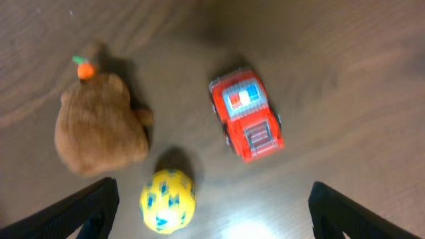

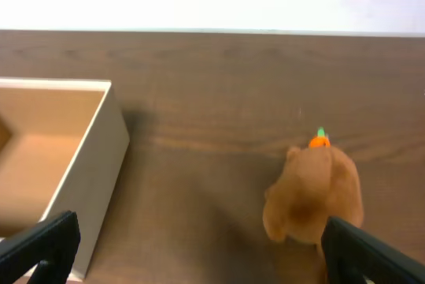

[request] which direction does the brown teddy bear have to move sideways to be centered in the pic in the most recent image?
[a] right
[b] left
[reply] [b]
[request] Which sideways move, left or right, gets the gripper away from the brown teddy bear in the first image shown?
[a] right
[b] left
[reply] [a]
